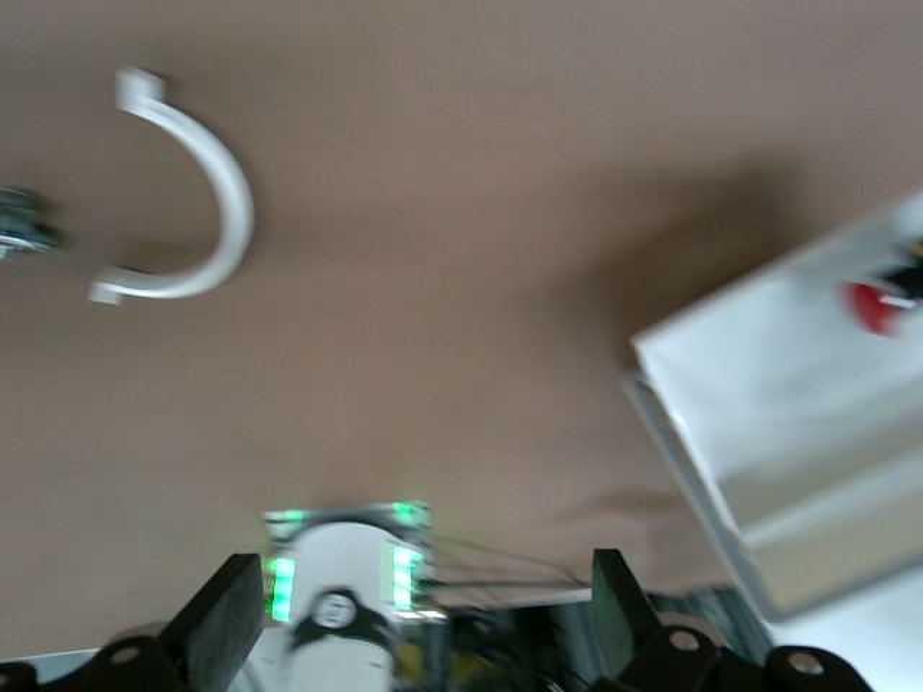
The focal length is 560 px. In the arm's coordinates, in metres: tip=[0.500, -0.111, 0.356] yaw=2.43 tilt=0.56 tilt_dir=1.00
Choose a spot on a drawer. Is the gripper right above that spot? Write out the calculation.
Drawer: pixel (779, 389)
Where the gripper would land: (408, 165)
Gap right in the picture ~ 0.294 m
Gap up in the picture ~ -0.161 m
Picture right, in the arm's axes = (cos(yaw), sin(yaw)) = (cos(2.43), sin(2.43)) = (-0.757, 0.653)
Picture up, in the arm's axes = (-sin(yaw), cos(yaw)) = (-0.653, -0.757)
Move = gap right * picture right + gap up * picture up = 0.294 * (-0.757, 0.653) + (-0.161) * (-0.653, -0.757) = (-0.117, 0.314) m
Goal = tip + move = (0.500, -0.111) + (-0.117, 0.314) = (0.383, 0.203) m
Distance to move = sqrt((-0.117)**2 + 0.314**2) = 0.335 m
Lined up (within 0.02 m)? 0.335 >= 0.02, so no
